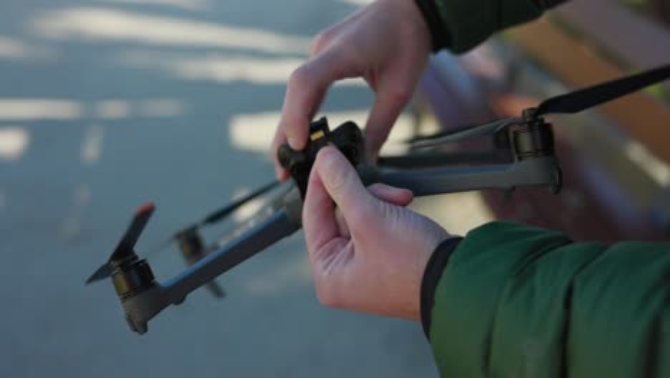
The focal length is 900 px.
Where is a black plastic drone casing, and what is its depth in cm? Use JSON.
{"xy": [317, 143], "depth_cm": 70.9}
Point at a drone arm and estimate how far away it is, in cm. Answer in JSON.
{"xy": [473, 176], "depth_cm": 64.5}
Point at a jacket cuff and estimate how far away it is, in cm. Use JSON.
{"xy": [434, 279], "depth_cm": 57.5}
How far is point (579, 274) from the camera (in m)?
0.537
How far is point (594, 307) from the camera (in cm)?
52.5
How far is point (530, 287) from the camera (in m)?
0.545
